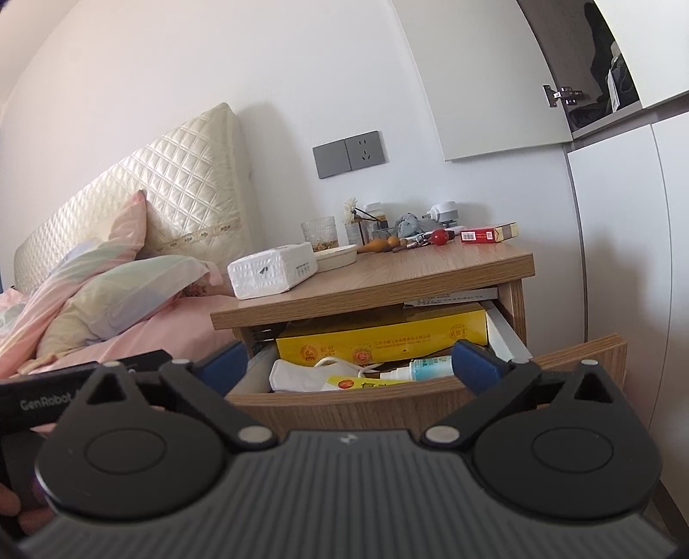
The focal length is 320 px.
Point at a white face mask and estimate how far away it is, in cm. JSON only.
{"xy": [302, 373], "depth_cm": 36.1}
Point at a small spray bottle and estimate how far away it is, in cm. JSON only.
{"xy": [424, 369], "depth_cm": 34.7}
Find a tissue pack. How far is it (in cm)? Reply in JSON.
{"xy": [271, 273], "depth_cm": 42.1}
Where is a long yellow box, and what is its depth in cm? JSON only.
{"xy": [383, 340], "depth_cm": 39.4}
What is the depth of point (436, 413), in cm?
16.2
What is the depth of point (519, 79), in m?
0.612
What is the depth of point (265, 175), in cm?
81.7
